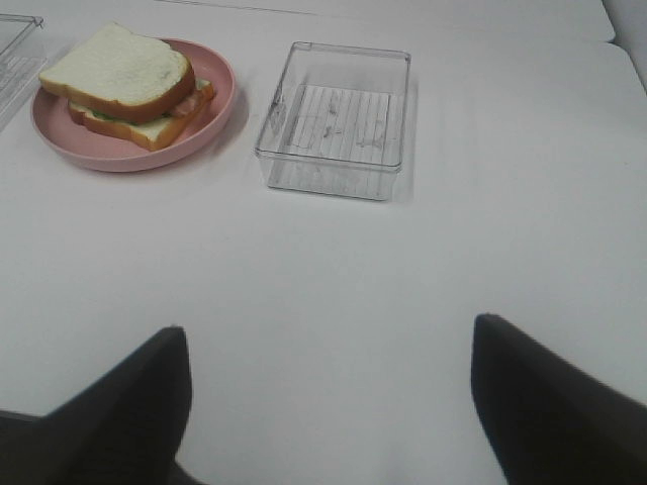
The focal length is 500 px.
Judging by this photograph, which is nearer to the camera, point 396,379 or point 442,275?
point 396,379

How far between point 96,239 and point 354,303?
9.06 inches

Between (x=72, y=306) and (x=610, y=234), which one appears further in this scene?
(x=610, y=234)

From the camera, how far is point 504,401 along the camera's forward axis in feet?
0.338

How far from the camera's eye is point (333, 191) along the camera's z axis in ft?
1.555

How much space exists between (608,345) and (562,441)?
35.2 cm

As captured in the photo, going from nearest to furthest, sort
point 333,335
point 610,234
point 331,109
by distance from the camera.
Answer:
point 333,335, point 610,234, point 331,109

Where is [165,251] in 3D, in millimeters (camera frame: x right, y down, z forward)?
(-136, 23, 435)

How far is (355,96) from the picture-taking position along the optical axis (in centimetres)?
57.9

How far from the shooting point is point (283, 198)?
477 millimetres

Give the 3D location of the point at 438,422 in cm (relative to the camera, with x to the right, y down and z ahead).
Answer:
(7.7, 13.4, 34.2)

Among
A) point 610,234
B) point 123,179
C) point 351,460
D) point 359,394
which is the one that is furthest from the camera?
point 123,179

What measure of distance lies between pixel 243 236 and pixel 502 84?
0.364 m

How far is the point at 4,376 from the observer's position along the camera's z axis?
36.2 centimetres

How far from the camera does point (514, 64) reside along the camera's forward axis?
2.040ft

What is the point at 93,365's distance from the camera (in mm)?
367

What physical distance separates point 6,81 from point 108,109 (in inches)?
7.39

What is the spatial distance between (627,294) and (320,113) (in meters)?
0.339

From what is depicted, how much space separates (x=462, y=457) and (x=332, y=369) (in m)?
0.102

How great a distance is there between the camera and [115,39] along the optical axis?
54.5 centimetres

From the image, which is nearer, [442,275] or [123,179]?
[442,275]

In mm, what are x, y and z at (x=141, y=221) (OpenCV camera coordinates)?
(-163, -2, 455)

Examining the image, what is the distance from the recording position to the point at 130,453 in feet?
0.283
